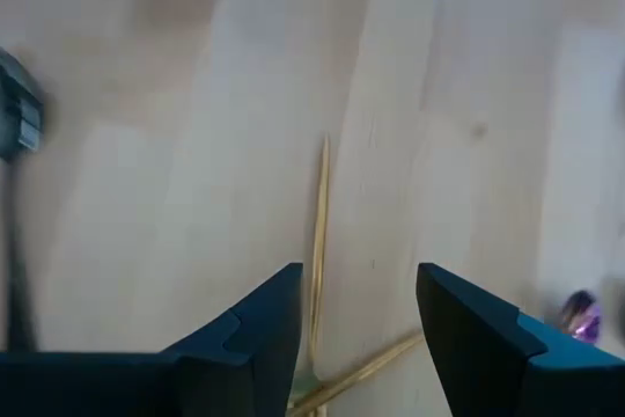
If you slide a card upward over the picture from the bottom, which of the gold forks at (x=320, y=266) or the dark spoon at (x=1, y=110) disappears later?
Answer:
the dark spoon
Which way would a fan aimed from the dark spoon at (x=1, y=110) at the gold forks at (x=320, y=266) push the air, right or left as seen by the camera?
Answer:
right
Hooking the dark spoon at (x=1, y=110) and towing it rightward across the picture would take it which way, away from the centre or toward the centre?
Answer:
toward the centre
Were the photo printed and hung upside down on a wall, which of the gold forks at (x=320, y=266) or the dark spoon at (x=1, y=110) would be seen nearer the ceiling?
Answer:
the gold forks
